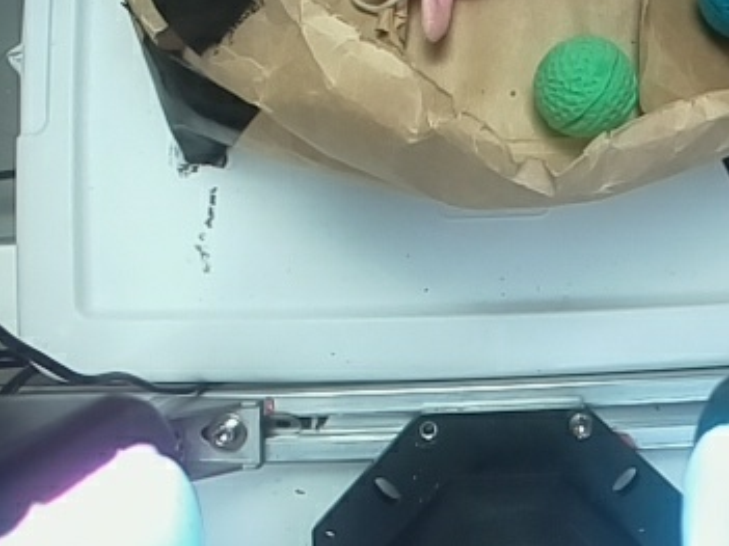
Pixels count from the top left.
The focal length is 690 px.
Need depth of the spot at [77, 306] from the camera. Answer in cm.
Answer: 30.4 centimetres.
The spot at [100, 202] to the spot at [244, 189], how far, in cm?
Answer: 6.4 centimetres.
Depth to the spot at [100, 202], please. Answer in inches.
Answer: 11.9 inches.
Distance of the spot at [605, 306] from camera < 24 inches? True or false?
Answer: True.
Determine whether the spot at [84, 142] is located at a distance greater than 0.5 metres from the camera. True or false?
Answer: False.
